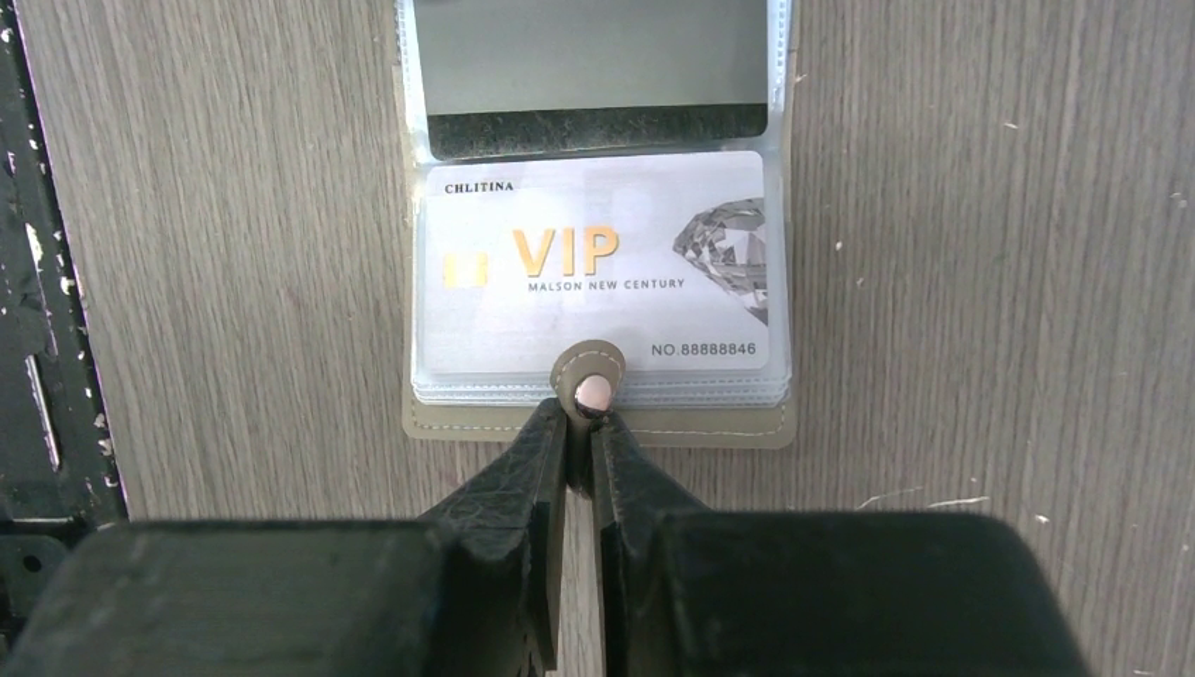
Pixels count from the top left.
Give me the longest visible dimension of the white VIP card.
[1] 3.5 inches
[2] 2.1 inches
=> [1] 3.5 inches
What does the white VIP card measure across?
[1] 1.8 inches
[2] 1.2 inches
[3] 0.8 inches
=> [1] 1.8 inches
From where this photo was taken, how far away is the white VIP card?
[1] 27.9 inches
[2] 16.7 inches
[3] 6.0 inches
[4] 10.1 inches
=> [3] 6.0 inches
